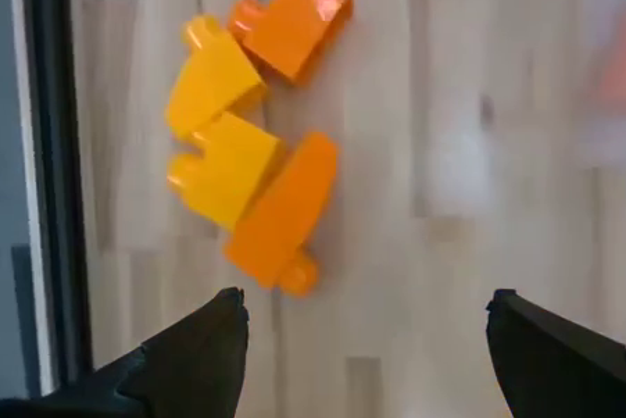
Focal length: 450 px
Does the yellow block at <218, 178> lie left or right of the jaws?
Answer: left
The orange block at <274, 228> left of the gripper? Reply YES or NO.
Answer: YES
Along the line the hand is pointing, how far ahead of the fingertips does the orange block at <274, 228> lie?
Answer: 0.161 m
How far ahead of the fingertips, along the gripper's axis, is the yellow block at <218, 178>?
Answer: 0.171 m
